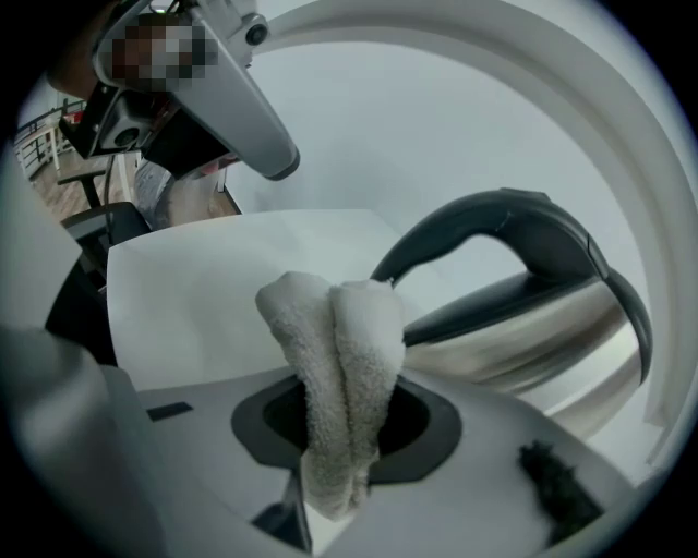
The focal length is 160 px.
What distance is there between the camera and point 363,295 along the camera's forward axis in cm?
7.8

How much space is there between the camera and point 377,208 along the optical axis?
1.677ft

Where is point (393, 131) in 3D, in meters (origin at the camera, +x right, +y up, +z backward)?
(0.131, 0.436, -0.387)

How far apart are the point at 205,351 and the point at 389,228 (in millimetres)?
504

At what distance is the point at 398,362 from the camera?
0.071 m

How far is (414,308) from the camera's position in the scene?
0.945ft

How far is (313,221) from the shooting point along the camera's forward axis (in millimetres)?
303

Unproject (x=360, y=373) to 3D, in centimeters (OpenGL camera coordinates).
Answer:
(0.5, -4.3, -6.8)

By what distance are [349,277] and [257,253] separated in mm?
135

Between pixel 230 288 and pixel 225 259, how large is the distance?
0.039m

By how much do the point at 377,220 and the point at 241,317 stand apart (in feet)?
1.465

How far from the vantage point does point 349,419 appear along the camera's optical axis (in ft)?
0.223

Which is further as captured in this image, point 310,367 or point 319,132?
point 319,132

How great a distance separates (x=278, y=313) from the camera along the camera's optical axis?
0.257 feet

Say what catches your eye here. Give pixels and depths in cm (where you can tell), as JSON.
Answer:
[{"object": "kettle", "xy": [534, 317]}, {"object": "cloth", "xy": [333, 350], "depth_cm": 7.5}]

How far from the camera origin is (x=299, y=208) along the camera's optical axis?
0.751 metres

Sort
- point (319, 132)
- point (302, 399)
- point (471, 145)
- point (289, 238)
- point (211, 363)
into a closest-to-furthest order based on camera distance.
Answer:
point (302, 399) → point (211, 363) → point (289, 238) → point (471, 145) → point (319, 132)

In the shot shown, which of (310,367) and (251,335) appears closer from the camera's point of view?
(310,367)
